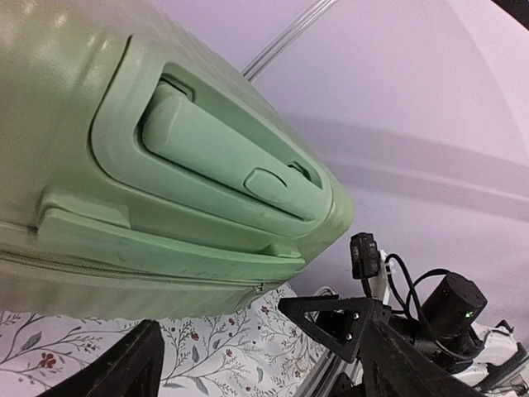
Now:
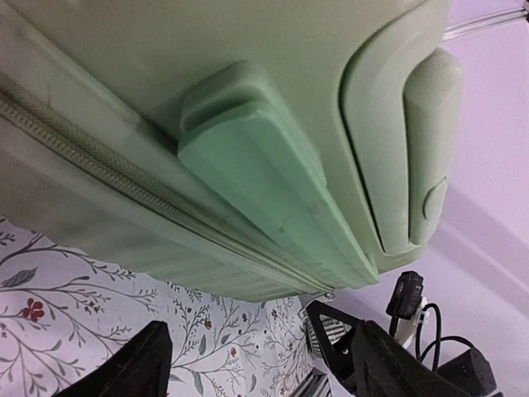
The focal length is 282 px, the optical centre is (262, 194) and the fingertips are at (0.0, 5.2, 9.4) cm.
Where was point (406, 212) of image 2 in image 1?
[249, 205]
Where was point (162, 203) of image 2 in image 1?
[71, 266]
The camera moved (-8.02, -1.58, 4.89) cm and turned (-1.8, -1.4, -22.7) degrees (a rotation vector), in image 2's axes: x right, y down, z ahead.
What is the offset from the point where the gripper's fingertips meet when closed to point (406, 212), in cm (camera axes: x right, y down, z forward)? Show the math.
Match in image 1: (249, 205)
Lens distortion: too large to triangulate
Depth ~ 13.8 cm
Right of the camera ~ 7.8 cm
Down from the camera ~ 0.9 cm
From the fingertips = (right, down, depth) - fingertips = (7.8, 0.9, 13.8) - (0.0, 5.2, 9.4) = (7.8, -4.3, 4.4) cm
Is that point where the fingertips would close? no
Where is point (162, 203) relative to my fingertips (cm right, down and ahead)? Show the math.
Match in image 1: (71, 266)
Lens distortion: too large to triangulate
Depth ~ 9.8 cm
Right of the camera = (x - centre x) * depth / focal length = (162 - 262) * 9.8 / 282 = -3.5 cm
Down from the camera = (y - centre y) * depth / focal length = (203 - 194) * 9.8 / 282 = 0.3 cm
From the fingertips = (right, down, depth) - fingertips = (-3.5, 0.3, 9.8) - (0.0, 5.2, 9.4) = (-3.5, -4.9, 0.4) cm
Is that point where the fingertips would close? no
